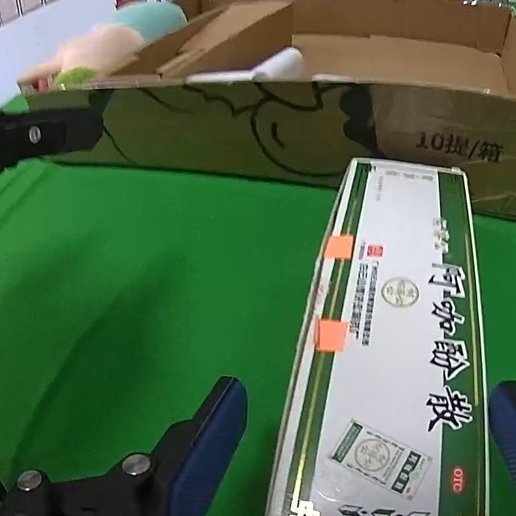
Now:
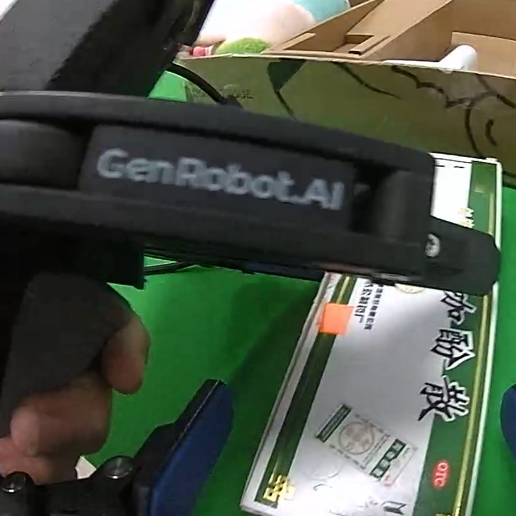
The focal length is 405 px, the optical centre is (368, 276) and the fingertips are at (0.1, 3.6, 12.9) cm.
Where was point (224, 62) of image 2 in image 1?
[56, 96]
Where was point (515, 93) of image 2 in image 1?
[292, 93]
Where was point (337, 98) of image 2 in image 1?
[146, 123]
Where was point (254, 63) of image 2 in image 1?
[78, 95]
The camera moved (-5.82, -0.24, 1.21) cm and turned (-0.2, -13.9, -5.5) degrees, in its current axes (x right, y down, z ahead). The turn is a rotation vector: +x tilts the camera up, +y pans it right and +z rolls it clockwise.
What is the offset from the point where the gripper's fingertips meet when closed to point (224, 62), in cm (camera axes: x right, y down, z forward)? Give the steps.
In image 1: (56, 96)
Lens distortion: too large to triangulate
Depth ≈ 24.1 cm
Right of the camera ≈ -10.0 cm
Down from the camera ≈ -14.9 cm
Offset = (right, down, depth) - fingertips = (-10.0, -14.9, 24.1) - (0.1, 3.6, 12.9) = (-10.1, -18.5, 11.2) cm
Would closing now pinch that exact spot? no
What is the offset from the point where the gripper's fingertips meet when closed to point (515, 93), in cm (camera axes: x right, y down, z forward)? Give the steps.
In image 1: (292, 93)
Lens distortion: too large to triangulate
Depth ≈ 18.2 cm
Right of the camera ≈ 7.6 cm
Down from the camera ≈ -9.4 cm
Offset = (right, down, depth) - fingertips = (7.6, -9.4, 18.2) - (0.1, 3.6, 12.9) = (7.5, -13.0, 5.3) cm
Would closing now pinch that exact spot? no
